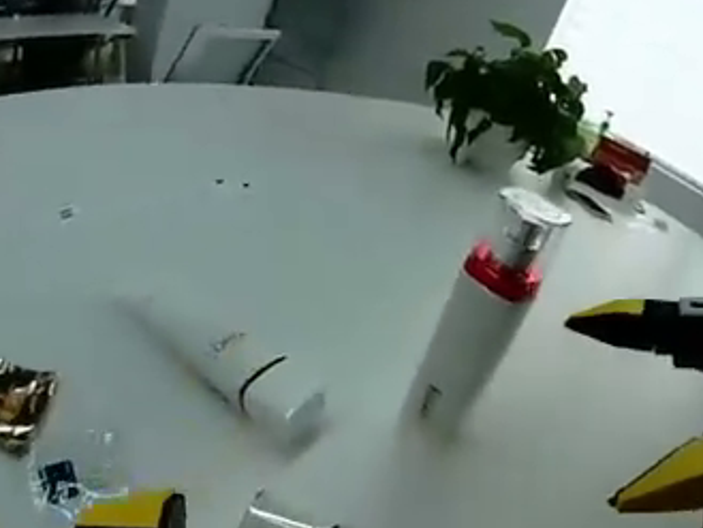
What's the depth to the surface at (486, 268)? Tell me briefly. Somewhere near 22.8 cm.
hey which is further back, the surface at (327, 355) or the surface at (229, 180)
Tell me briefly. the surface at (229, 180)
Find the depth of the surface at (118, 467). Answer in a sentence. I'd estimate 20.8 cm.
